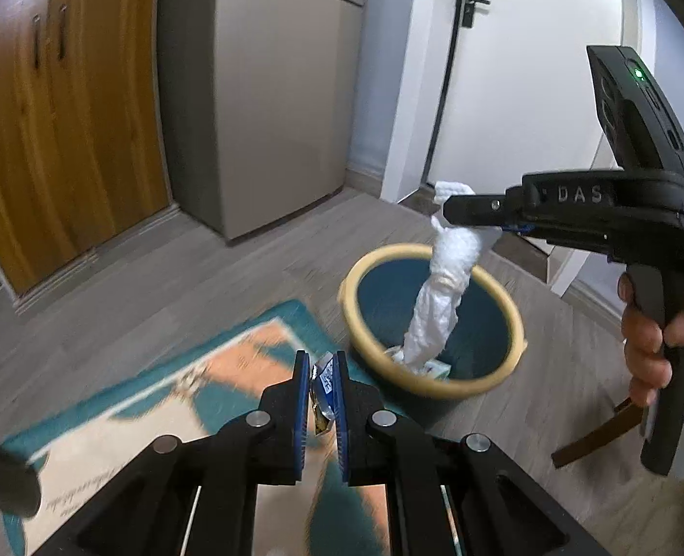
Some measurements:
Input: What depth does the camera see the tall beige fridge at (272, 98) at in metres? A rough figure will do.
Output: approximately 0.67 m
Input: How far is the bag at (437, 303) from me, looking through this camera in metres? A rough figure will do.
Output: approximately 0.17 m
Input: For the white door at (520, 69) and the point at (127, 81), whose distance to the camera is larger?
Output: the white door at (520, 69)
